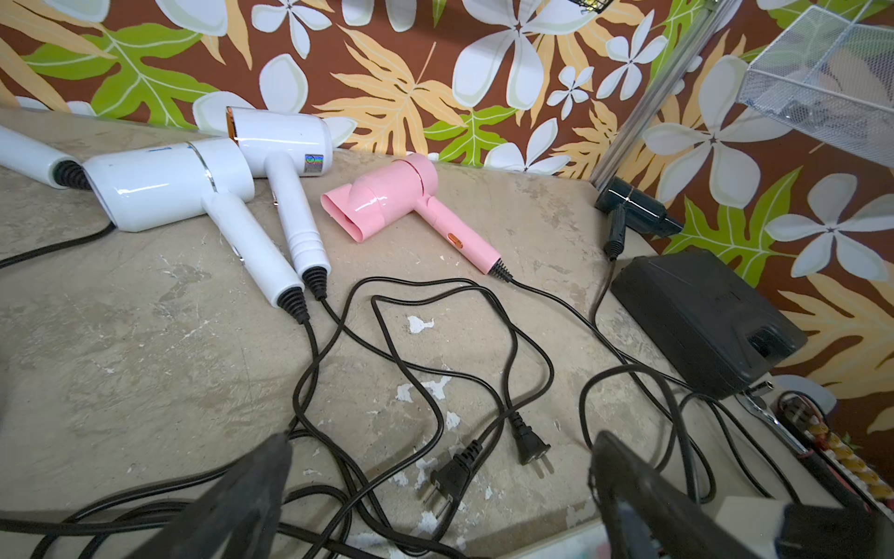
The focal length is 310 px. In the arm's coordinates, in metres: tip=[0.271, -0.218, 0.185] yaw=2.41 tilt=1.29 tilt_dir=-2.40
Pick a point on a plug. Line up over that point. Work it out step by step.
Plug: at (532, 447)
Going straight down, the gripper lands at: (362, 546)
Offset right in the picture ≈ 0.135 m
Offset up in the picture ≈ 0.067 m
Picture right, in the arm's axes = (cos(yaw), sin(yaw)) = (cos(2.41), sin(2.41)) = (-0.744, 0.668)
Picture up, in the arm's axes = (-sin(yaw), cos(yaw)) = (-0.668, -0.744)
Move = offset right * picture right + offset up * picture up = 0.135 * (-0.744, 0.668) + 0.067 * (-0.668, -0.744) = (-0.145, 0.040) m
New position = tip + move = (0.271, -0.218) + (-0.145, 0.040) = (0.126, -0.178) m
Distance to move = sqrt((-0.145)^2 + 0.040^2) = 0.150 m
Lined up already (within 0.02 m)? 0.150 >= 0.02, so no
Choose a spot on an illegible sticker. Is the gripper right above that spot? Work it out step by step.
Illegible sticker: at (312, 160)
Going straight down, the gripper lands at: (362, 546)
Offset right in the picture ≈ -0.137 m
Offset up in the picture ≈ 0.357 m
Picture right, in the arm's axes = (cos(yaw), sin(yaw)) = (cos(2.41), sin(2.41)) = (-0.744, 0.668)
Picture up, in the arm's axes = (-sin(yaw), cos(yaw)) = (-0.668, -0.744)
Move = offset right * picture right + offset up * picture up = -0.137 * (-0.744, 0.668) + 0.357 * (-0.668, -0.744) = (-0.137, -0.357) m
New position = tip + move = (0.271, -0.218) + (-0.137, -0.357) = (0.134, -0.575) m
Distance to move = sqrt((-0.137)^2 + (-0.357)^2) = 0.382 m
Lined up (within 0.02 m)? 0.382 >= 0.02, so no
